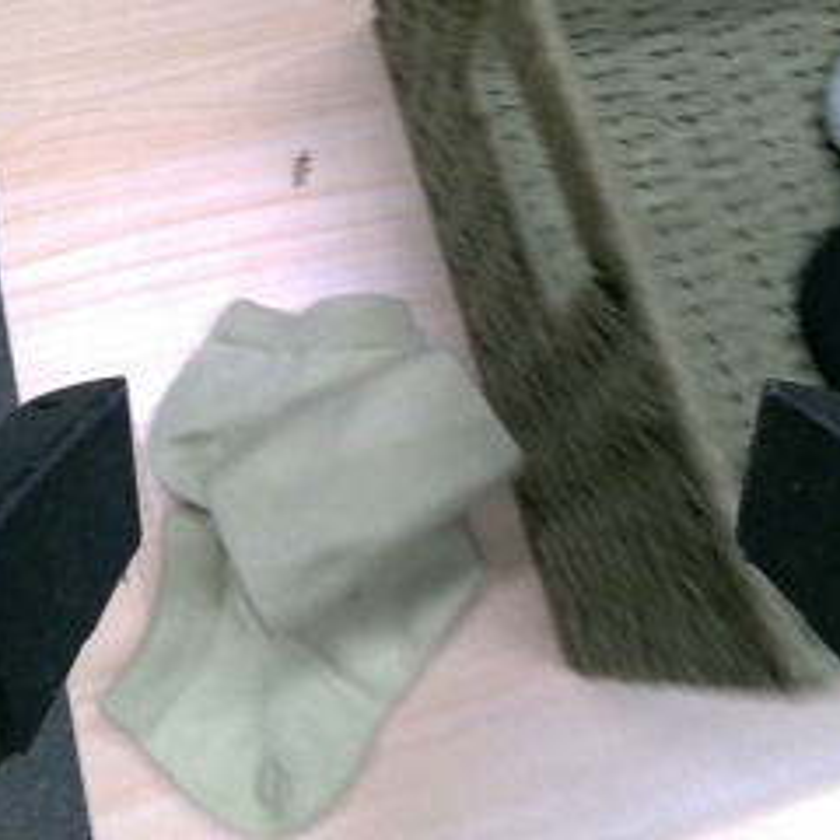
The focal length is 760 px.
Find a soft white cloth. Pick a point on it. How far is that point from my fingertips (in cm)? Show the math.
Where the fingertips would meet: pixel (456, 433), depth ~ 11.2 cm
Soft white cloth: pixel (341, 456), depth ~ 19.8 cm
Ahead = object depth - fingertip depth = 19.8 - 11.2 = 8.6 cm
Right of the fingertips ~ -2.2 cm
Down from the fingertips ~ 0.7 cm
Total distance = sqrt(ahead**2 + right**2 + down**2) = sqrt(8.6**2 + (-2.2)**2 + 0.7**2) = 8.9 cm
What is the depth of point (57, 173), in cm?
27.4
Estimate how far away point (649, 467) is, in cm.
15.5
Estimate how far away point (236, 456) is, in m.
0.199
